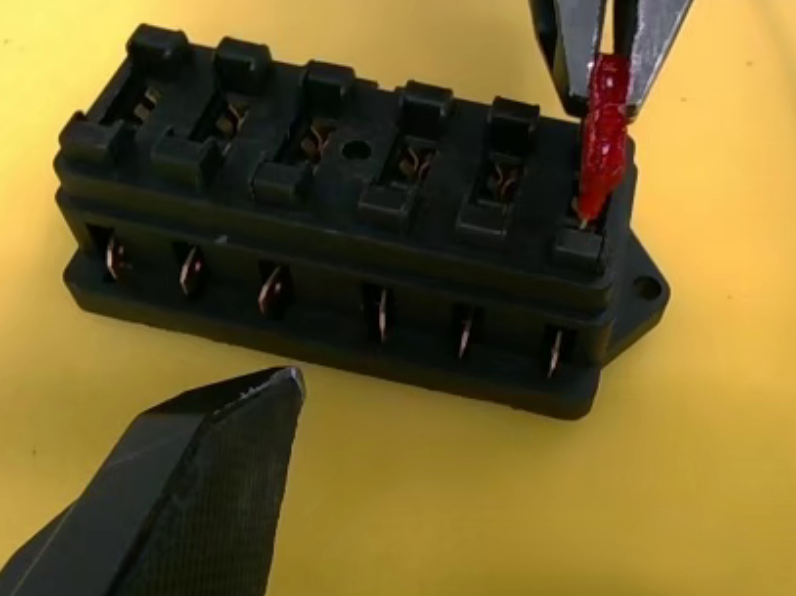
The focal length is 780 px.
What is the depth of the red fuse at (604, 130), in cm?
11.5
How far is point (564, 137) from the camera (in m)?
0.132
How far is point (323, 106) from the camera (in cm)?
13.4
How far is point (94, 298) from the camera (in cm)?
13.2
